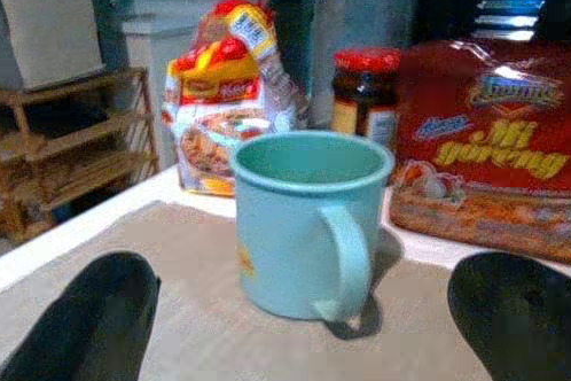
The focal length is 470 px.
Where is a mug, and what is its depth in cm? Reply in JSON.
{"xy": [306, 223], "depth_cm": 21.0}
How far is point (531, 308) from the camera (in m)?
0.078
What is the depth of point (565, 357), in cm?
7.0
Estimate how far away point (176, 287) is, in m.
0.270
